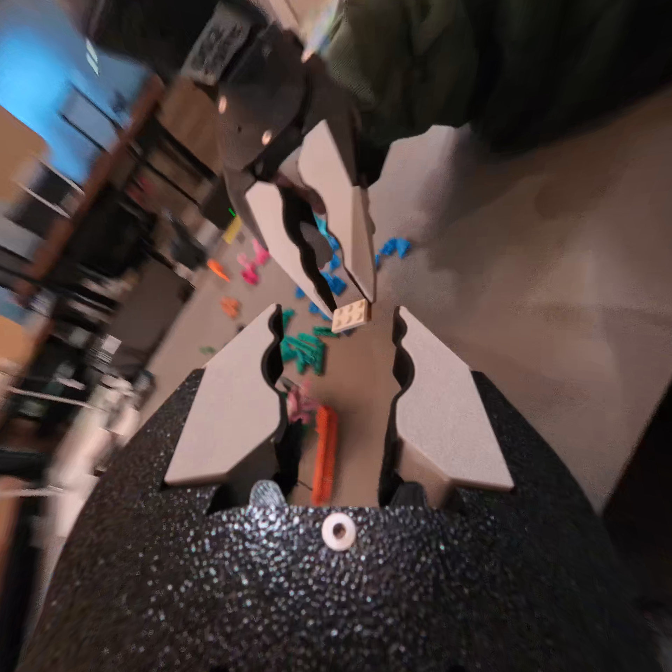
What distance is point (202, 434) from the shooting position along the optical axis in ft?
0.232

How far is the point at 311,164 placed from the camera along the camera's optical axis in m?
0.161

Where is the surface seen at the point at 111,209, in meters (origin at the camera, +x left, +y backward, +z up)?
(1.116, -1.404, 0.630)

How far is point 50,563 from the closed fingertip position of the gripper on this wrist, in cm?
65.7

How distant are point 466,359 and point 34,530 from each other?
833 mm

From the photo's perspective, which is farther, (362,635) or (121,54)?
(121,54)

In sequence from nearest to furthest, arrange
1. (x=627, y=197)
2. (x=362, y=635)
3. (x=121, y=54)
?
1. (x=362, y=635)
2. (x=121, y=54)
3. (x=627, y=197)

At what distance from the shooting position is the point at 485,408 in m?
0.079

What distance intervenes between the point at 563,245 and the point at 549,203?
0.130 ft

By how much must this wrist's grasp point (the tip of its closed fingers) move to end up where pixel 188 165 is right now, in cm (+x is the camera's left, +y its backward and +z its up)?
(184.6, -337.5, 211.9)

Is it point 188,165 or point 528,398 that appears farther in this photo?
point 188,165

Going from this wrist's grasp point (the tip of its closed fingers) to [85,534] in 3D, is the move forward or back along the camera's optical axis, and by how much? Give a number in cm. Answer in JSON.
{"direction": "back", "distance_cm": 10.0}

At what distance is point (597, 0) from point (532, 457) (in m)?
0.267

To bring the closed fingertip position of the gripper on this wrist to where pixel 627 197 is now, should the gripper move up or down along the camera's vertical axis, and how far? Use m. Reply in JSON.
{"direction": "up", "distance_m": 0.071}

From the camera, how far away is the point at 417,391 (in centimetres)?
8.4

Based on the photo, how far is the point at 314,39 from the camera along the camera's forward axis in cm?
53.5

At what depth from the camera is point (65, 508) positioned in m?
0.488

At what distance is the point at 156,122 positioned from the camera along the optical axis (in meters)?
1.374

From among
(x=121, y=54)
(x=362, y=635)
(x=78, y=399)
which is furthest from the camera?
(x=78, y=399)

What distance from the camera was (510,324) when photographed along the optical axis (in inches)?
7.36

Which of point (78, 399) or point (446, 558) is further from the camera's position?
point (78, 399)

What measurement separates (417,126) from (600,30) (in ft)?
0.366

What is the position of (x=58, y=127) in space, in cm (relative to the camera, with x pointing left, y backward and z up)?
(261.7, -266.0, 196.7)

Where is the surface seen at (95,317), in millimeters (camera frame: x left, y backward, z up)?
(2007, -2355, 151)

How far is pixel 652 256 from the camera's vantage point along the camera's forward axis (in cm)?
15.8

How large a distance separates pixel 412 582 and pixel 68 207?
182.6 centimetres

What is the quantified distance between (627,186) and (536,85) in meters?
0.095
